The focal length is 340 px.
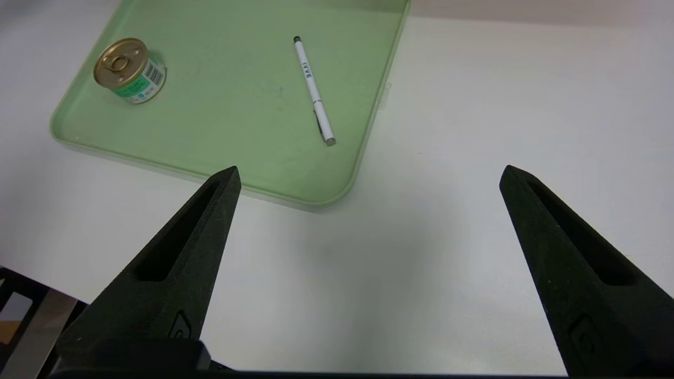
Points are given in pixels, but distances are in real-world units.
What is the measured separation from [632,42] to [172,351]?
0.40 m

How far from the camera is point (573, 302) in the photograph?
77mm

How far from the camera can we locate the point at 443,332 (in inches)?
9.81

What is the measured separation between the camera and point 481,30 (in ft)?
1.07

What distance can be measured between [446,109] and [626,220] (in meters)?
0.16

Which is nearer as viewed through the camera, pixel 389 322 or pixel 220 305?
pixel 389 322

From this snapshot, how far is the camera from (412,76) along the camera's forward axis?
327 mm

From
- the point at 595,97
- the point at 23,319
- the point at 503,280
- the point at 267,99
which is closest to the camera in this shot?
the point at 503,280

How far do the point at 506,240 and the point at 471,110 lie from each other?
4.64 inches

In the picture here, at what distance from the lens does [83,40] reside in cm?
45.7

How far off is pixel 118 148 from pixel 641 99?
1.646ft

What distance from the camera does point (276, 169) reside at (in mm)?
323

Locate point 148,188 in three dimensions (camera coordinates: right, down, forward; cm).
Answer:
(-19.8, -0.3, 35.2)

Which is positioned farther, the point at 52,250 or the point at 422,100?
the point at 52,250

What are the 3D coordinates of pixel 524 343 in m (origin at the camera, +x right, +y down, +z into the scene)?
(0.128, 0.106, 0.236)

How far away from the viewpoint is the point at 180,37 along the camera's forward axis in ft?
1.35

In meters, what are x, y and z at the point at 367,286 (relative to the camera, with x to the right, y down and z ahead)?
(0.022, 0.075, 0.272)

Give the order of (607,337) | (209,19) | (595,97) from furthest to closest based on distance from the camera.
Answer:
1. (209,19)
2. (595,97)
3. (607,337)

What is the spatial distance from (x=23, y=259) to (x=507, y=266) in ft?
1.54

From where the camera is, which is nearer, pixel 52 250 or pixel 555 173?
pixel 555 173

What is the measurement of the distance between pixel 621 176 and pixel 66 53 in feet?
2.10

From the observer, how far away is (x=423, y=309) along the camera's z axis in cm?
25.8

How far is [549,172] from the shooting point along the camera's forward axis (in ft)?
0.89
